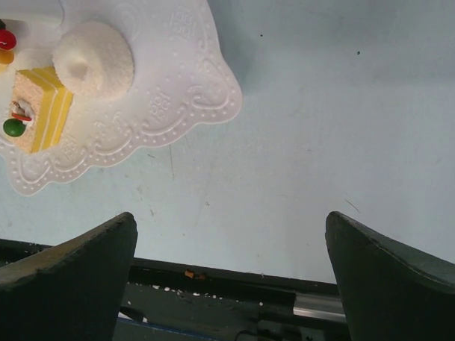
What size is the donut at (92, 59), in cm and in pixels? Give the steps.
Real size ≈ 5.5 cm
Opposite edges: (52, 60), (132, 60)
Size in the image = 132 − 52 = 80 px
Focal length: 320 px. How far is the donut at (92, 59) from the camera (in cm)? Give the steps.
Distance = focal length × real size ÷ size in the image = 320 × 5.5 ÷ 80 = 22.0 cm
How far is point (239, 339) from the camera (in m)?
0.320
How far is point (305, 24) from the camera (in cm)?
20.5
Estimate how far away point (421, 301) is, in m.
0.074
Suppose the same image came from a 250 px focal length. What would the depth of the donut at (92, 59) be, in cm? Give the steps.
Distance = focal length × real size ÷ size in the image = 250 × 5.5 ÷ 80 = 17.2 cm
